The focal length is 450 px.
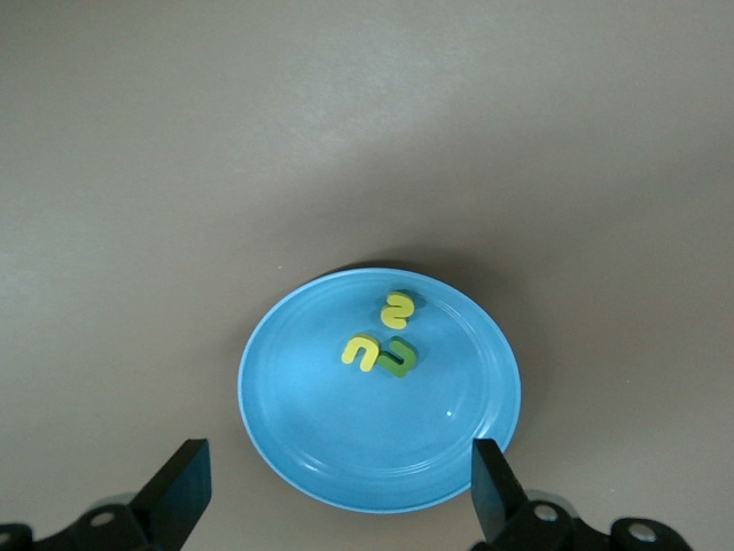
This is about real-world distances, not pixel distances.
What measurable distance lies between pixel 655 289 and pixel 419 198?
0.172m

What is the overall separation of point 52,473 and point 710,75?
21.95 inches

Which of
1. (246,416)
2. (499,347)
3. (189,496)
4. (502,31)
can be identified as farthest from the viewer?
(246,416)

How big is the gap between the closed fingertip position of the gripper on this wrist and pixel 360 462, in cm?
19.7

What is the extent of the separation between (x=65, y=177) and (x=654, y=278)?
0.399 m

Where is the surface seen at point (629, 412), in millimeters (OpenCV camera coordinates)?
(192, 98, 328)

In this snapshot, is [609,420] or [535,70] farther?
[609,420]

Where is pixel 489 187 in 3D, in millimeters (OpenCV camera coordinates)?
(76, -59, 283)

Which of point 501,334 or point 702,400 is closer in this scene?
point 501,334

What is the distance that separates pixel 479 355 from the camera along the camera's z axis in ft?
1.013

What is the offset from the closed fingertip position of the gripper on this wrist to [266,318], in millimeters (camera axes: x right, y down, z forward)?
(-58, -37, 126)

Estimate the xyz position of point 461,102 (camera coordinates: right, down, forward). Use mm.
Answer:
(55, -108, 268)

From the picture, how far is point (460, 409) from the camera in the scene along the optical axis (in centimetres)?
32.6

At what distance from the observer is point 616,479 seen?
34.7 centimetres

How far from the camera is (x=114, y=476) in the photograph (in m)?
0.370

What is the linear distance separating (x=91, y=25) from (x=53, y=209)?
4.76 inches

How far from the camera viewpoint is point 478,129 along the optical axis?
273mm

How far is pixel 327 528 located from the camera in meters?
0.377

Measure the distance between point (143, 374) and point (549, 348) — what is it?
0.303m

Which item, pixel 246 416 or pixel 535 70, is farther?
pixel 246 416

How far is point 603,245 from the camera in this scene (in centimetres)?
29.1

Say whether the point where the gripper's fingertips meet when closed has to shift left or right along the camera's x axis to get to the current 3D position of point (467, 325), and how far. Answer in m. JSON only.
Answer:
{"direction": "right", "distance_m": 0.076}

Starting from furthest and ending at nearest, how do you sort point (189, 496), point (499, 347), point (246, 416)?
point (246, 416) > point (499, 347) > point (189, 496)

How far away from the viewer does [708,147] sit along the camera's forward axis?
269 millimetres

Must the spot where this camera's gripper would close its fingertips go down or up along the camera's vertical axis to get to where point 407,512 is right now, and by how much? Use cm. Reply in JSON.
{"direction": "down", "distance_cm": 11.3}

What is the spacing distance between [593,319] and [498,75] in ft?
0.572

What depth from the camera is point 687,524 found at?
0.357 meters
